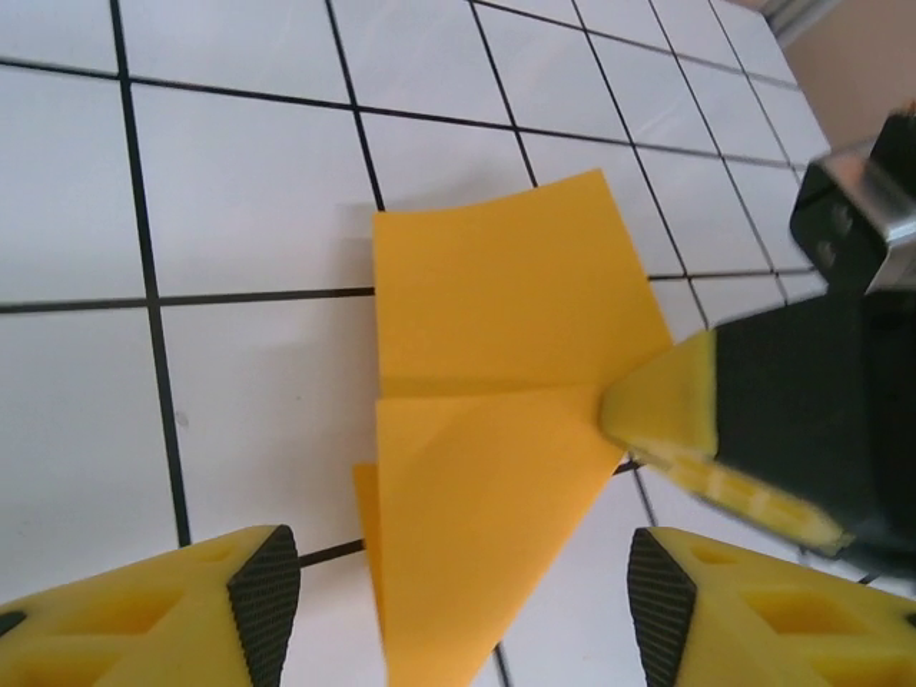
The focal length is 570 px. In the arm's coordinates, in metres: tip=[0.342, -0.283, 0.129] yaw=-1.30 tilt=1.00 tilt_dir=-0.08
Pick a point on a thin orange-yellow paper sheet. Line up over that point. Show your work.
Thin orange-yellow paper sheet: at (517, 307)
Spot straight below the gripper: (289, 585)
Error right in the image ≈ 0.055 m
Error up in the image ≈ 0.093 m
Image right, in the arm's axes = (cos(yaw), sin(yaw)) = (cos(-1.30), sin(-1.30)) = (0.267, -0.964)
Image up, in the arm's axes = (-sin(yaw), cos(yaw)) = (0.964, 0.267)
Move = error right * image right + error up * image up = 0.055 * (0.267, -0.964) + 0.093 * (0.964, 0.267) = (0.104, -0.028) m
New position = tip + move = (0.342, -0.283) + (0.104, -0.028) = (0.446, -0.311) m
Distance to move = sqrt(0.104^2 + (-0.028)^2) = 0.108 m
Lined up to begin with (within 0.02 m)? 0.108 >= 0.02, so no
